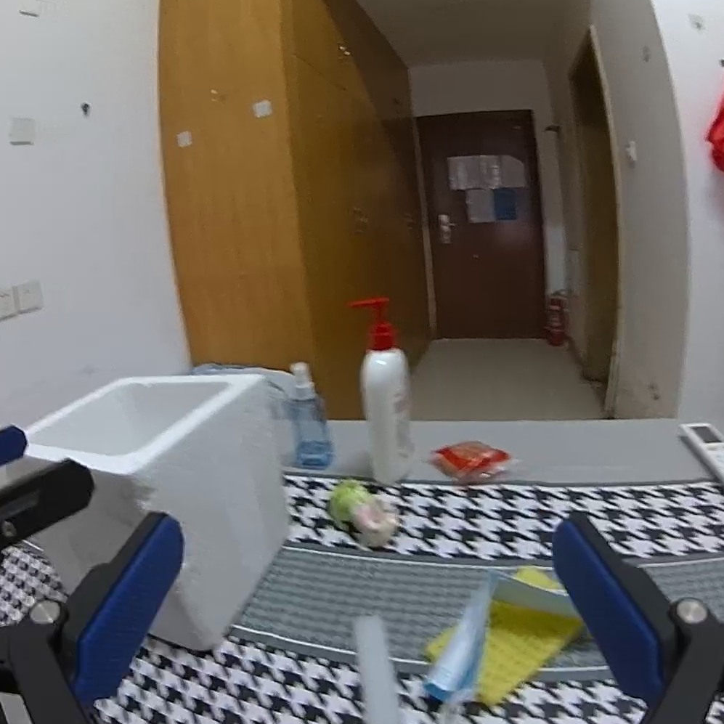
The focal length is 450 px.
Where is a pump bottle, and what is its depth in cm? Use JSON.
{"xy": [387, 402], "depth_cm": 45.2}
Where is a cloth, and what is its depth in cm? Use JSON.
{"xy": [520, 647], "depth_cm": 24.7}
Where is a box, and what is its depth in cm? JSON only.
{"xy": [192, 475], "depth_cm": 27.1}
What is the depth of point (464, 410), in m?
2.484
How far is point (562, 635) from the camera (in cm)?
24.7
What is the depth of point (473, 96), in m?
3.192
